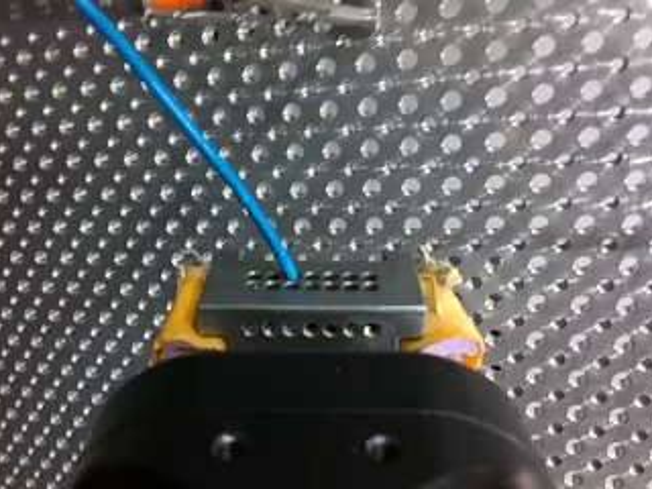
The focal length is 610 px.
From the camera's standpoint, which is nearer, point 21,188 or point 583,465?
point 583,465

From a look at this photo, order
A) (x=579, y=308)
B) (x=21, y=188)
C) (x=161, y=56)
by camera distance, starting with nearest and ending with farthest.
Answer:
1. (x=579, y=308)
2. (x=161, y=56)
3. (x=21, y=188)

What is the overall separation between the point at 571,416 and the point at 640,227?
0.104 m

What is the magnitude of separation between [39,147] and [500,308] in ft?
0.918

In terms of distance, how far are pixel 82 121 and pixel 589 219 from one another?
0.905ft

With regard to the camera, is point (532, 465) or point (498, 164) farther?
point (498, 164)

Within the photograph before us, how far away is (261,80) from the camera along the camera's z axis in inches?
12.30

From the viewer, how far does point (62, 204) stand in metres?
0.371

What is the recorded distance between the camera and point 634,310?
0.293 metres

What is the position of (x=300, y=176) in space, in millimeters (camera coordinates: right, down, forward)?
(-13, -36, 321)

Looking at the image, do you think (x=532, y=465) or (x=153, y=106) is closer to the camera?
(x=532, y=465)

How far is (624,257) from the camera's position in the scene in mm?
287

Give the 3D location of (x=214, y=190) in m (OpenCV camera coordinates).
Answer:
(-0.062, -0.030, 0.338)

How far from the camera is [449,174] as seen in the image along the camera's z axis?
0.981 ft

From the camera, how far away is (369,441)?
7.4cm

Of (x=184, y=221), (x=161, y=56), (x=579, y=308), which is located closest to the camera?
(x=579, y=308)

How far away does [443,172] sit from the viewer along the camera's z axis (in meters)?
0.299

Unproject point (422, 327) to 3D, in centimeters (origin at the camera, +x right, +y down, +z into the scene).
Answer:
(1.8, 1.5, 11.4)

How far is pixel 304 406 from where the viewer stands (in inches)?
3.09

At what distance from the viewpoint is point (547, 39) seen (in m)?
0.269

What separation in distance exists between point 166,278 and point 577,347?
232 mm

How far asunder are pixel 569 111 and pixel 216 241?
19.4 cm

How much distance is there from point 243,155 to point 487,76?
0.426ft
